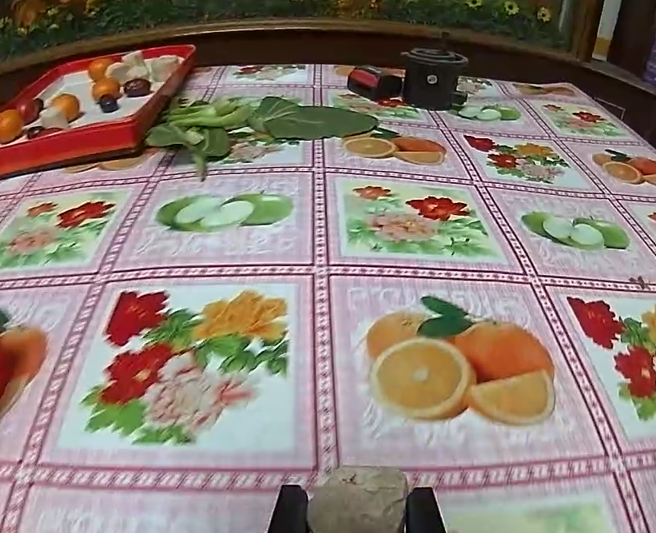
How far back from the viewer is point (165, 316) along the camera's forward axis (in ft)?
0.705

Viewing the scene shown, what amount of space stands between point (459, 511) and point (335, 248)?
15.2cm

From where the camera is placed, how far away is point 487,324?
0.717 ft

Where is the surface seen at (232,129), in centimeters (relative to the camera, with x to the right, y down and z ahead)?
(-8.1, -11.9, 40.8)

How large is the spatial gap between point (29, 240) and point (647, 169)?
1.633 ft

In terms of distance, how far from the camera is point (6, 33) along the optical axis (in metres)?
1.004

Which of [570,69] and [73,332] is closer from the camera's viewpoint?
[73,332]

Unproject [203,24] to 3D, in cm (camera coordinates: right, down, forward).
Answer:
(-30.3, -60.5, 108.2)

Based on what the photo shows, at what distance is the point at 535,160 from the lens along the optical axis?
392 mm

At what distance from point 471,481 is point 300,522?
0.084 meters

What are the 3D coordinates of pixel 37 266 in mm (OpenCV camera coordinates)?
(-165, -8, 248)

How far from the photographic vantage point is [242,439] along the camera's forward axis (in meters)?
0.163

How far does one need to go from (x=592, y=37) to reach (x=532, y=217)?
1179mm

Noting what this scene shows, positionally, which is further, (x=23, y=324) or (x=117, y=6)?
(x=117, y=6)

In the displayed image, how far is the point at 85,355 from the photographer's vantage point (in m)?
0.194

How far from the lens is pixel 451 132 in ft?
1.410

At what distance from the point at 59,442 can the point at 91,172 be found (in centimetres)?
24.7

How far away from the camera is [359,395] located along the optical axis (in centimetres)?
18.2

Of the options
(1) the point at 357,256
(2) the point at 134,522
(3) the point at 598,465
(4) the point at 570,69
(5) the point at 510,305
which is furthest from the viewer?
(4) the point at 570,69

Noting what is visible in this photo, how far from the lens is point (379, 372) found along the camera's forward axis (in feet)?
0.628

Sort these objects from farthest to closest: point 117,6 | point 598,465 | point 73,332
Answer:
point 117,6
point 73,332
point 598,465

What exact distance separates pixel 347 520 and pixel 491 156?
1.151 ft

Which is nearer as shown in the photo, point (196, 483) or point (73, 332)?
point (196, 483)
